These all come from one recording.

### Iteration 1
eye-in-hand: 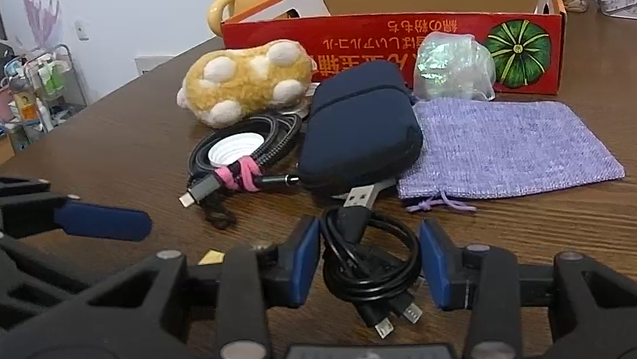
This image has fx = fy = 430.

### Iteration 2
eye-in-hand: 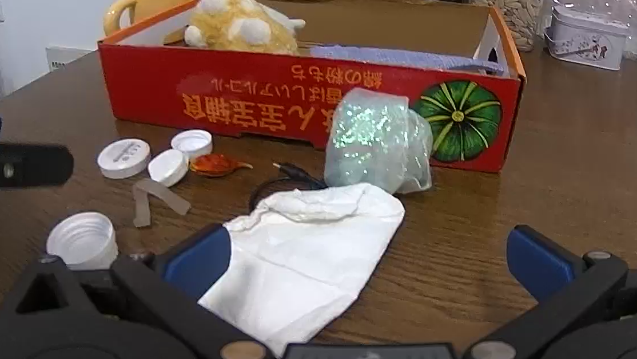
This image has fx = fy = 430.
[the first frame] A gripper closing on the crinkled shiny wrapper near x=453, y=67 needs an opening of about 59 mm.
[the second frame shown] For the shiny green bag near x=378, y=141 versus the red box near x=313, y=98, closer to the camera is the shiny green bag.
